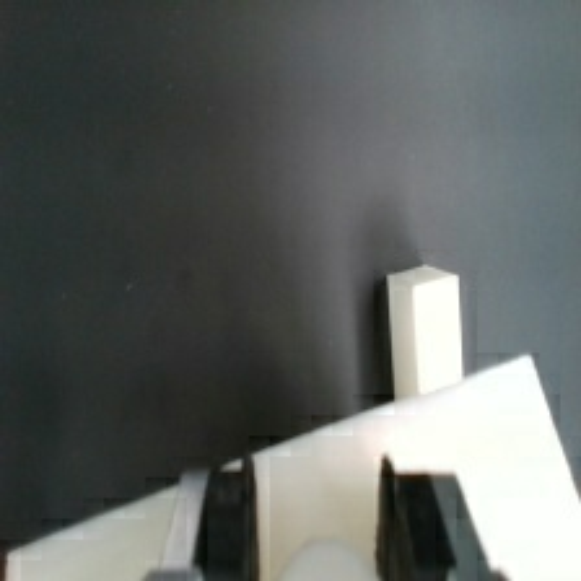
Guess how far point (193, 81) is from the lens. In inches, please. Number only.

7.3

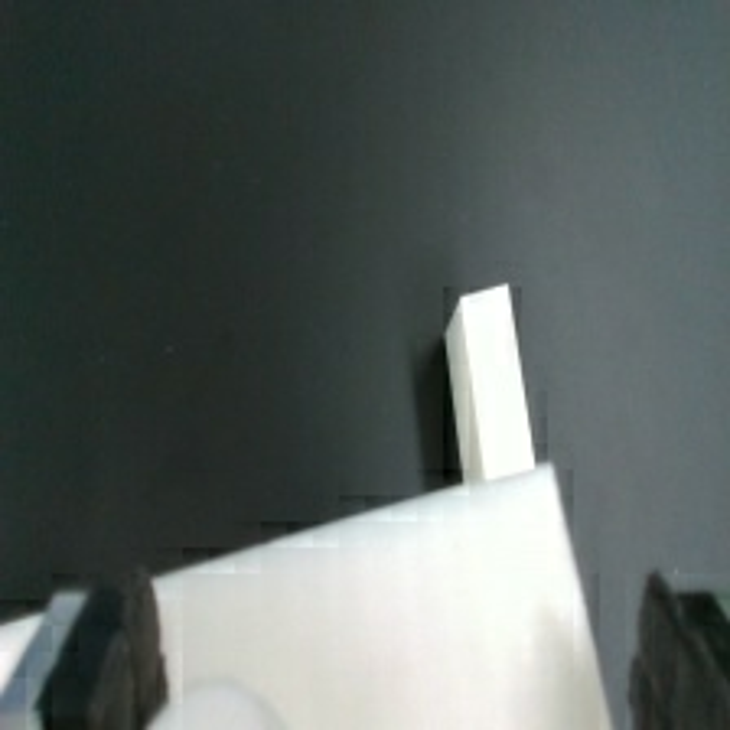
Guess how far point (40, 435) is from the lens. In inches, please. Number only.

8.5

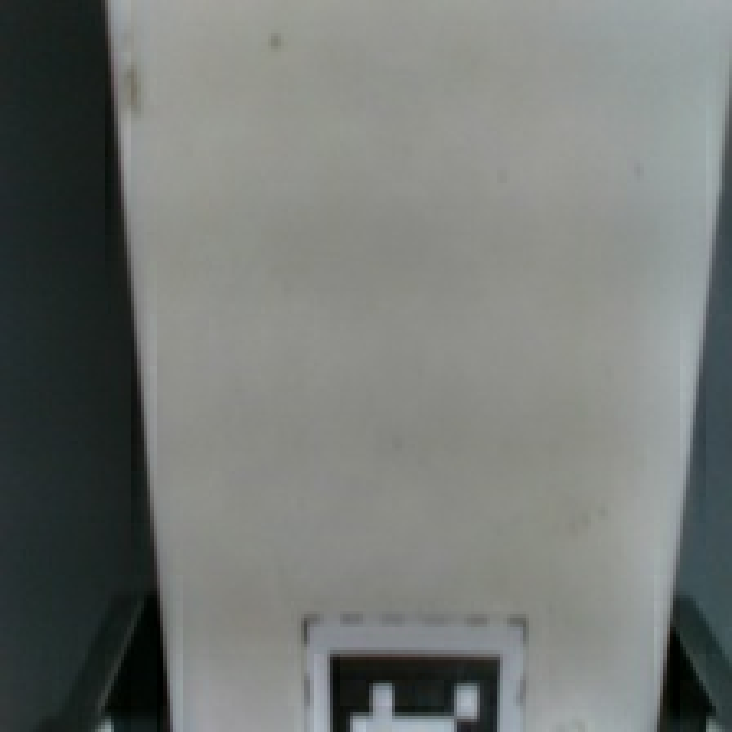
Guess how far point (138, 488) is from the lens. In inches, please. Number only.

4.4

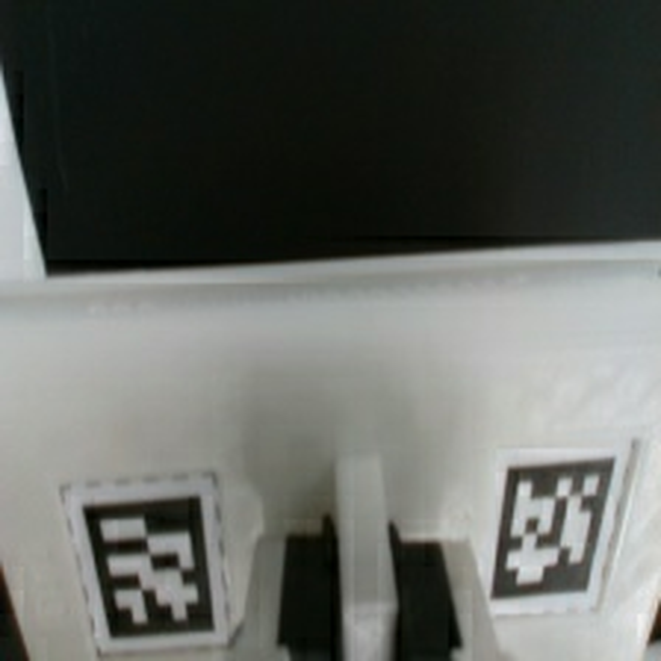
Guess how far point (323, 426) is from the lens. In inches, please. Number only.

4.3

